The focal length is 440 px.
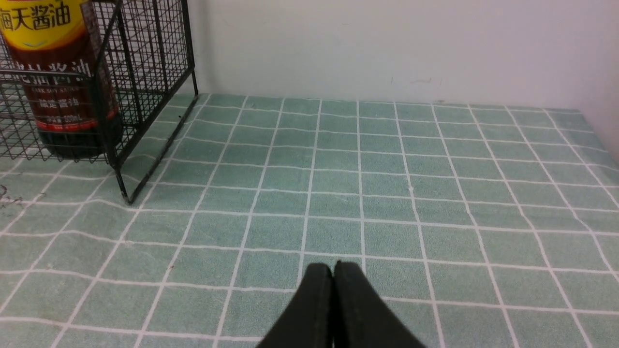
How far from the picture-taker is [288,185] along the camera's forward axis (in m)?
0.413

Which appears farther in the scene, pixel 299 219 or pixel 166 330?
pixel 299 219

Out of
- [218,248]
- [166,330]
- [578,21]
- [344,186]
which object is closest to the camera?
[166,330]

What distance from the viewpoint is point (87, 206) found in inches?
15.05

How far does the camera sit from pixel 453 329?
0.928 ft

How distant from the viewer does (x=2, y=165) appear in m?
0.432

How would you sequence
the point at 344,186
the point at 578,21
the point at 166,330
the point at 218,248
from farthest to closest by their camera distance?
the point at 578,21
the point at 344,186
the point at 218,248
the point at 166,330

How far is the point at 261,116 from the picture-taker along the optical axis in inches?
20.85

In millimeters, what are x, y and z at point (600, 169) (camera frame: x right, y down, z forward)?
(283, -13, 443)

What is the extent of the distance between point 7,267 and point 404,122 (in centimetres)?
40.9

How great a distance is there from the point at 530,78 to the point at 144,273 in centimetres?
47.9

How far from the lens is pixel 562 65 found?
1.710 ft

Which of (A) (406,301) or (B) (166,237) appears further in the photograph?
(B) (166,237)

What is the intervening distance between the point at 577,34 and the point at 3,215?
23.81 inches

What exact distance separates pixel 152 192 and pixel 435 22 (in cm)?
35.9

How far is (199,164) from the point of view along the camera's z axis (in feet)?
1.446

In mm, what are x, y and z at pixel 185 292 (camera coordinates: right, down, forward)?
(-92, 76, 303)

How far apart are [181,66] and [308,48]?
155mm

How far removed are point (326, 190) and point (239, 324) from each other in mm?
161

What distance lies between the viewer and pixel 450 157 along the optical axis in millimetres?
458

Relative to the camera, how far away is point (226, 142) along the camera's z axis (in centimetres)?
47.7

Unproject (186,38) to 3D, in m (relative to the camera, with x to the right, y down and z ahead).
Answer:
(-0.156, -0.169, 0.519)

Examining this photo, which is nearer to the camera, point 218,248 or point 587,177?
point 218,248
